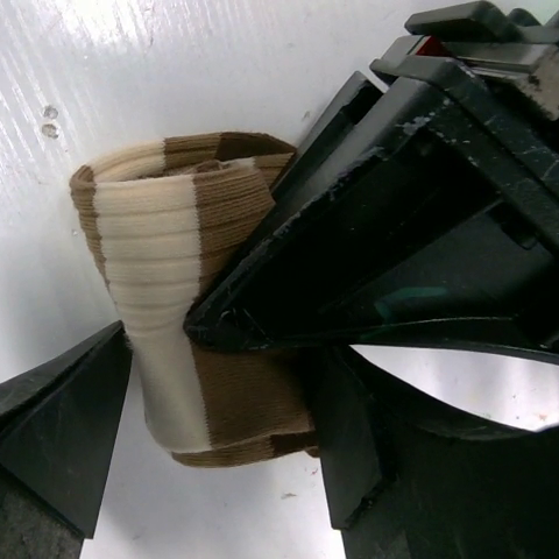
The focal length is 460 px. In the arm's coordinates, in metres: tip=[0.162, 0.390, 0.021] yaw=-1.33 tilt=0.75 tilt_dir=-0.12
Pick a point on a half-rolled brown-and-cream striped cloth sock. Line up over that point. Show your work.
Half-rolled brown-and-cream striped cloth sock: at (168, 209)
Going straight down, the gripper lands at: (216, 334)
Offset right in the image ≈ -0.019 m
Offset up in the image ≈ 0.041 m
Image right, in the arm's axes = (cos(yaw), sin(yaw)) = (cos(-1.33), sin(-1.33)) = (0.238, -0.971)
Image up, in the arm's axes = (-sin(yaw), cos(yaw)) = (0.971, 0.238)
Move = offset right × image right + offset up × image up = -0.019 × (0.238, -0.971) + 0.041 × (0.971, 0.238) = (0.035, 0.028) m
Target = tip + move = (0.162, 0.390) + (0.035, 0.028) = (0.197, 0.418) m
Distance to move = √(0.035² + 0.028²) = 0.045 m
Lined up already (within 0.02 m)? 0.045 ≥ 0.02, so no
